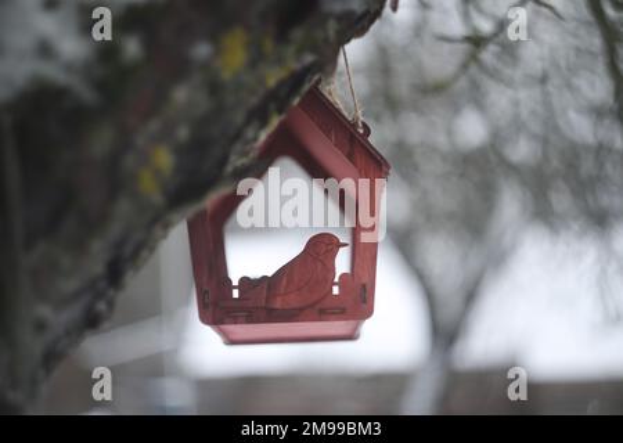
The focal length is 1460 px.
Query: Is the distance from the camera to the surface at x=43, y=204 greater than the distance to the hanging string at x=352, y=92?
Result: No.
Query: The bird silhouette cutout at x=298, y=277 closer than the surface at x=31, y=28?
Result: No.
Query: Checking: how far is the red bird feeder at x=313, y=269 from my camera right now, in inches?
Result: Roughly 51.1 in.
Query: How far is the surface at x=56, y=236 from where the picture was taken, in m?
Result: Roughly 0.895 m.
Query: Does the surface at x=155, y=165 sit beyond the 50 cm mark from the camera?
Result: Yes.
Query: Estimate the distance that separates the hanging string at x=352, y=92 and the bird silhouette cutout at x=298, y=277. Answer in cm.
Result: Roughly 17.1 cm.
